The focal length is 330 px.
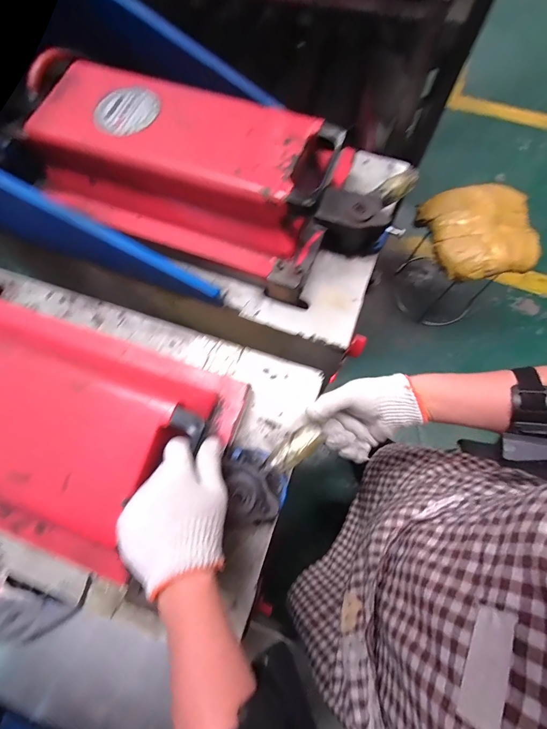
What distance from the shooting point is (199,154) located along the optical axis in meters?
0.482

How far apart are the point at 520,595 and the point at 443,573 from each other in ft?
0.246

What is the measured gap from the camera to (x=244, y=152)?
0.474 meters

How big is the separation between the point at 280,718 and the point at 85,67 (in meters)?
0.851

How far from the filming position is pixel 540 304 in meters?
1.532

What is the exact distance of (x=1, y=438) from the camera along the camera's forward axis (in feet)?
1.161

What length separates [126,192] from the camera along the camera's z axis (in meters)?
0.546

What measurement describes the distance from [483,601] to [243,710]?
18.5 centimetres

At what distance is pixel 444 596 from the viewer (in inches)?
10.01

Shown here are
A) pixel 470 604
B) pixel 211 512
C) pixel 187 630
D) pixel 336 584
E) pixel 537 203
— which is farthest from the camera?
pixel 537 203

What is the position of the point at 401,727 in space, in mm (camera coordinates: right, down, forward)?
(96, 270, 249)

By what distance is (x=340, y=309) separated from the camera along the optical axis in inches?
21.47

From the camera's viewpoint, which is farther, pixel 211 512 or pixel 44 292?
pixel 44 292

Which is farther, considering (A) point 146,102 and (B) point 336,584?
(B) point 336,584

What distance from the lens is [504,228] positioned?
1.111 metres

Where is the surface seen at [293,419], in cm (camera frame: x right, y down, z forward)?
(3.0, 8.1, 49.4)

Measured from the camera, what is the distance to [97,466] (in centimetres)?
35.6

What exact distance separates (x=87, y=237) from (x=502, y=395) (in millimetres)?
576

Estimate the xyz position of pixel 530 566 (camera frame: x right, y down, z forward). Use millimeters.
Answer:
(158, 124, 205)

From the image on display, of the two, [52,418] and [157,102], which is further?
[157,102]

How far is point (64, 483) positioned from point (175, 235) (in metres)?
0.390

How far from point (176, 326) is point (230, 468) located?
247 mm

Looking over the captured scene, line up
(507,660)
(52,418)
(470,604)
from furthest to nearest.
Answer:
(52,418) → (470,604) → (507,660)
